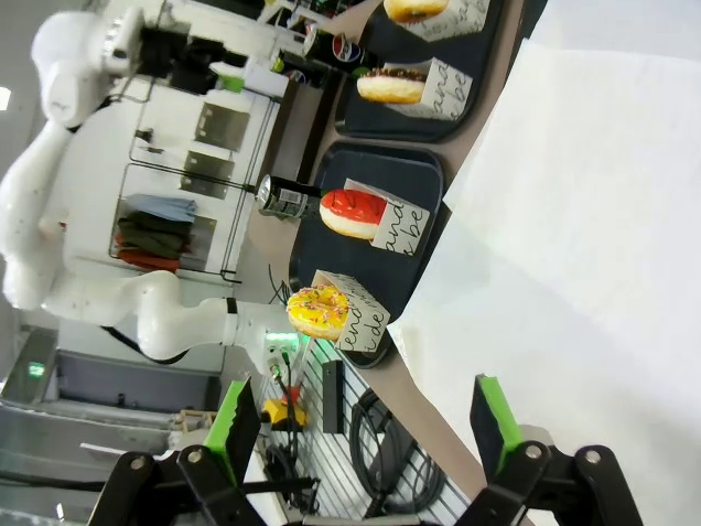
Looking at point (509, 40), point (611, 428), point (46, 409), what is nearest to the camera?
point (611, 428)

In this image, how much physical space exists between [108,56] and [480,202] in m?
0.51

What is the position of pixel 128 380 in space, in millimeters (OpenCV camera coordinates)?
(-2425, 1275, 3757)

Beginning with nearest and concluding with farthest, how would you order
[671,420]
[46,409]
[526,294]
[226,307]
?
[671,420]
[526,294]
[226,307]
[46,409]

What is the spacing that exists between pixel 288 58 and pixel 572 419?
2.382 feet

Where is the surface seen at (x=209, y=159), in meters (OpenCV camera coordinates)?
(-1.371, -1.015, 3.650)

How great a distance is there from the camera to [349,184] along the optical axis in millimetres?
481

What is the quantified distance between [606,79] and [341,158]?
0.44 m

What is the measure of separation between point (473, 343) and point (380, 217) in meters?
0.16

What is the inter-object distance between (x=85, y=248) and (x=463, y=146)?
13.396 ft

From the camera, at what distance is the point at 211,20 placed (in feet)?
10.31

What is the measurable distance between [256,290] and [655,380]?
11.539ft

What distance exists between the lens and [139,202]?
3.49 m

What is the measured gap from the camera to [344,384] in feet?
2.58

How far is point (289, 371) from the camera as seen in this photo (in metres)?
0.92

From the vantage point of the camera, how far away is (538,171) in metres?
0.28

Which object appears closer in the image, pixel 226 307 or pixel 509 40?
pixel 509 40

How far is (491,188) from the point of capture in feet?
1.02

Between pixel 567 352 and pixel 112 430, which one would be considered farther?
pixel 112 430

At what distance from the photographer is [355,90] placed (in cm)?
63.4

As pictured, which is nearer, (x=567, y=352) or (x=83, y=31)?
(x=567, y=352)

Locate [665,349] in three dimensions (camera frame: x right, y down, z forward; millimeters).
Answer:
(192, 52, 186)

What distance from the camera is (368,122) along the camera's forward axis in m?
0.57
